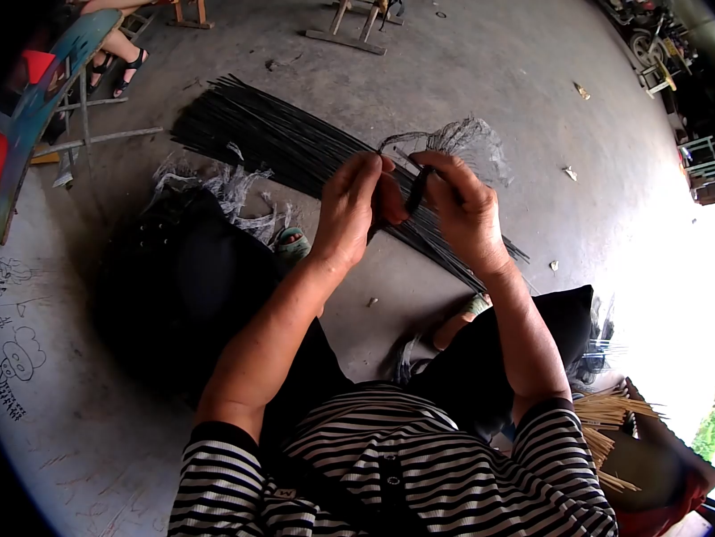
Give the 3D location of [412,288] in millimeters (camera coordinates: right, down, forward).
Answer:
(151, 56, 745)

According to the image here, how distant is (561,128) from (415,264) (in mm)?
952

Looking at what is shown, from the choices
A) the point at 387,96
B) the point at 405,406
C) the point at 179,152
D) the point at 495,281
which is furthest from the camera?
the point at 387,96

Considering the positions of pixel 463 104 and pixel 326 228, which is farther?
pixel 463 104

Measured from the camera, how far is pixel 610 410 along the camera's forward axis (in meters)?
0.452

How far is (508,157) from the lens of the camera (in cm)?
78.4

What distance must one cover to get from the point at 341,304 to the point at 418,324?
0.216m

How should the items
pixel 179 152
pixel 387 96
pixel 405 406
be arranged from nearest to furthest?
1. pixel 405 406
2. pixel 179 152
3. pixel 387 96

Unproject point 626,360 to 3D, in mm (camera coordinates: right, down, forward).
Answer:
(1415, 500, 867)

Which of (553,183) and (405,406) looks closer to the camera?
(405,406)

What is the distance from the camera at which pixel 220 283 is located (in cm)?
26.9

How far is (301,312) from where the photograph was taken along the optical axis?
0.897ft

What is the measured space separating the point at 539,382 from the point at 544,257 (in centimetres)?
70.2

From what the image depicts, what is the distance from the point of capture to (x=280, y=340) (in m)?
0.271

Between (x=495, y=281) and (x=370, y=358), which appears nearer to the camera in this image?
(x=495, y=281)

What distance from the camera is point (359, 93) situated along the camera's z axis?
741 mm

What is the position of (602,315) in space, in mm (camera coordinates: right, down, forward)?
(1034, 204, 813)

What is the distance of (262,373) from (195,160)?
0.699m

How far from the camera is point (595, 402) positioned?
499mm

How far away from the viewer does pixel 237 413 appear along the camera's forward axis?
0.245m

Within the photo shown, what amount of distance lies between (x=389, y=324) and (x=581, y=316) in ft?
1.616

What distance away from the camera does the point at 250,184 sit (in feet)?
2.241

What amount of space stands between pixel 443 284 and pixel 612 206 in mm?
1045
